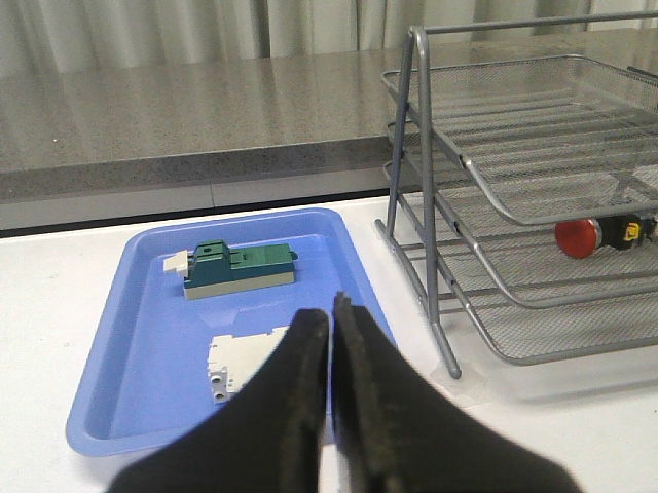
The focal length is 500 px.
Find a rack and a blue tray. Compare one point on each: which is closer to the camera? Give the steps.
Rack: at (512, 148), depth ≈ 50.3 cm
Blue tray: at (142, 394), depth ≈ 43.5 cm
Compare the depths: 43.5 < 50.3
Answer: blue tray
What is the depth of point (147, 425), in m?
0.41
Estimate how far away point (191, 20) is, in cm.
114.7
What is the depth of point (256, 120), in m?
0.79
